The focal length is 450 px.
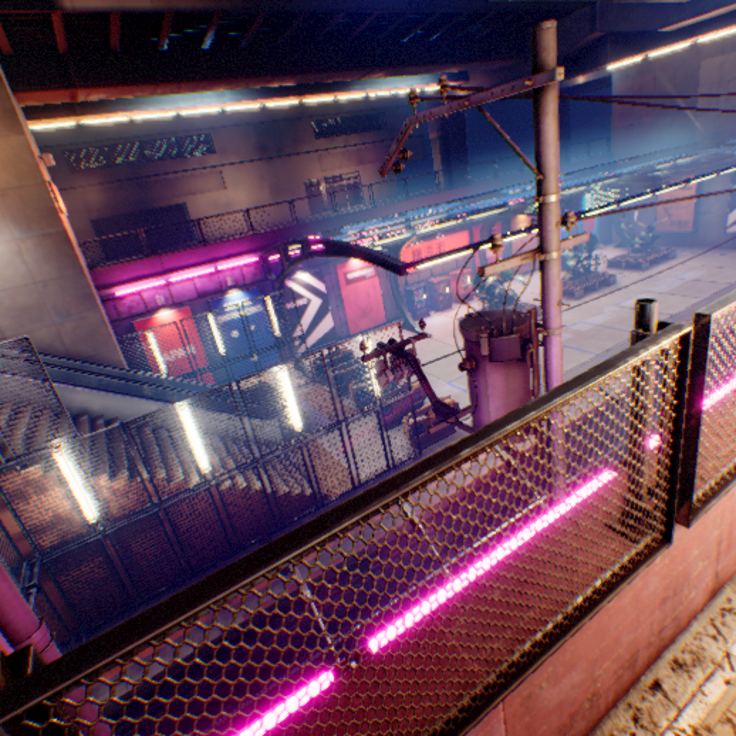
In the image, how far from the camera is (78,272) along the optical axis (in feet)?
54.7

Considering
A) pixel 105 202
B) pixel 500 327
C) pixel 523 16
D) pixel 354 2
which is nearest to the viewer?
pixel 500 327

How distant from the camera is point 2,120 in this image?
48.0 feet

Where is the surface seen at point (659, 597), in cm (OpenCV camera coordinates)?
(166, 130, 254)

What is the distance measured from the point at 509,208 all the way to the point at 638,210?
24805 millimetres

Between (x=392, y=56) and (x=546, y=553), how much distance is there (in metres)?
27.7

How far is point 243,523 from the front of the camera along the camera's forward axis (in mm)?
12765

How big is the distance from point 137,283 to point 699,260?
33996 millimetres

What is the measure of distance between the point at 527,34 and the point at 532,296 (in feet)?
53.2

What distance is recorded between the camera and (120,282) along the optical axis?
2111cm

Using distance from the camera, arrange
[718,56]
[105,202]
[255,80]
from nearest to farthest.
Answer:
[255,80]
[718,56]
[105,202]

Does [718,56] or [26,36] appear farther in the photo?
[718,56]

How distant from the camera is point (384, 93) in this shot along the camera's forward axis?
3070 cm

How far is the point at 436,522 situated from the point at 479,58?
2673 centimetres

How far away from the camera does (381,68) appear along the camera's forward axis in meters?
23.7

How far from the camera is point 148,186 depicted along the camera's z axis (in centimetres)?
3864

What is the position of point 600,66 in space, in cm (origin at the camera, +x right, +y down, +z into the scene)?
(1366, -1771, 2583)

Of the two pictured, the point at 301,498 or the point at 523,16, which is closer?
the point at 301,498

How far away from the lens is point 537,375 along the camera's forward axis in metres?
5.28

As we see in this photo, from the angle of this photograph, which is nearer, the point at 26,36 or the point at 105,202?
the point at 26,36

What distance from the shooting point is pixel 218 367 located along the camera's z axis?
2020 centimetres

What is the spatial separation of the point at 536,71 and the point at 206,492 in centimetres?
1174

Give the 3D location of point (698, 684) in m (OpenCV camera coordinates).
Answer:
(1.94, 1.85, 2.62)
